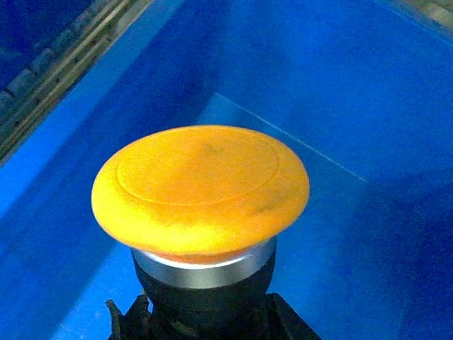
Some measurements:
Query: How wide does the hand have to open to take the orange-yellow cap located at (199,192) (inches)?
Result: Approximately 1.6 inches.
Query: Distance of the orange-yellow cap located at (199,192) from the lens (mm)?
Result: Close to 65 millimeters.
